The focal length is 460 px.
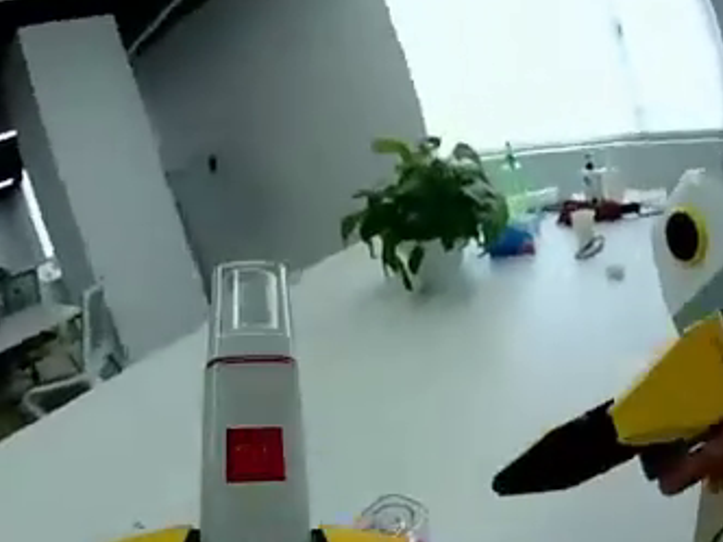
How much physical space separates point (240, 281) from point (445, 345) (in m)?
0.712

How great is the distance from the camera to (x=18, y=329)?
79.63 inches

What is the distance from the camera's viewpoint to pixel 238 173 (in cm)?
331.1

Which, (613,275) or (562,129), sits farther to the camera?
(562,129)

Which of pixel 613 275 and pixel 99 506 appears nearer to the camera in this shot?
pixel 99 506

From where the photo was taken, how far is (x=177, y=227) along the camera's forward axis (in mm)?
2970

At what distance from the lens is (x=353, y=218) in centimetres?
106.2

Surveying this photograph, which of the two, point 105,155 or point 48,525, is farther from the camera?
point 105,155

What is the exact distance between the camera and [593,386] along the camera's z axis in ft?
1.912

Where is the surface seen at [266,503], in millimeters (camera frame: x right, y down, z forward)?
(-20, 53, 94)

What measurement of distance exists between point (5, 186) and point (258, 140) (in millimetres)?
3454

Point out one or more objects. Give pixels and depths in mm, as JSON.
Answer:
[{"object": "round white worktop", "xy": [449, 397], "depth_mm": 651}, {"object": "green potted plant", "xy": [423, 205], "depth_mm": 987}, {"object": "tall white bottle", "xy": [253, 451], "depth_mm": 103}]

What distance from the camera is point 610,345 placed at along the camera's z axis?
26.37 inches

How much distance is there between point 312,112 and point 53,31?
6.011 ft

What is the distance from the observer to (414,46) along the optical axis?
93.28 inches

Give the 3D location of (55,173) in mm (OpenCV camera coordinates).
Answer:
(-1851, -671, 2366)

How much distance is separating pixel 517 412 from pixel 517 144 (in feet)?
6.605

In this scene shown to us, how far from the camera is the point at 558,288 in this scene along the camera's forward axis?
929 millimetres
